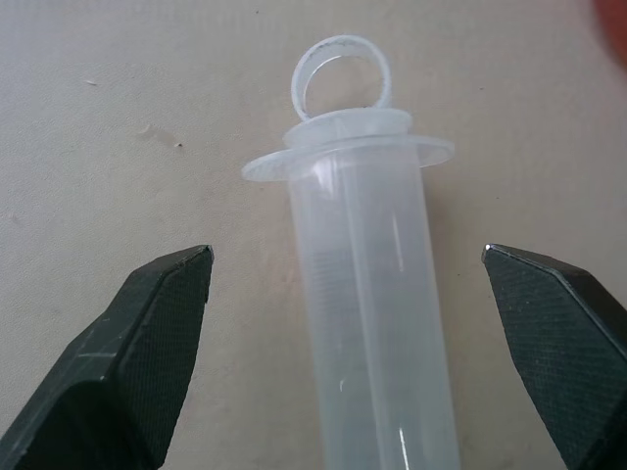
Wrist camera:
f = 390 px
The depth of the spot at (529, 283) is 7.9 cm.
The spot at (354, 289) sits 9.5 cm from the camera.
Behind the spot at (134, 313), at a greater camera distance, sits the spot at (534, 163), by 6.1 cm.
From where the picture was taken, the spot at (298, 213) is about 10.6 cm away.
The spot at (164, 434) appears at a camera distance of 6.6 cm.
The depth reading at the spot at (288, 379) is 10.8 cm.
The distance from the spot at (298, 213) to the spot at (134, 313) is 5.2 cm.
